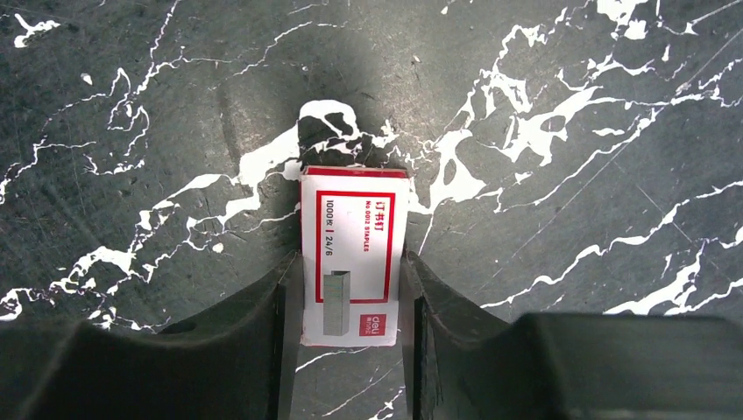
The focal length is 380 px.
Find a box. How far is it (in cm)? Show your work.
Location: (354, 197)
Endpoints: (303, 256), (400, 256)
Apparent span = 400 − 303 = 97 px
Physical span ≈ 3.5 cm
Depth = focal length × physical span ÷ apparent span = 380 × 3.5 ÷ 97 = 13.7 cm
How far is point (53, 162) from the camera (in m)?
0.134
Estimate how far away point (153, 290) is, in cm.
15.2
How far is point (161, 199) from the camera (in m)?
0.141
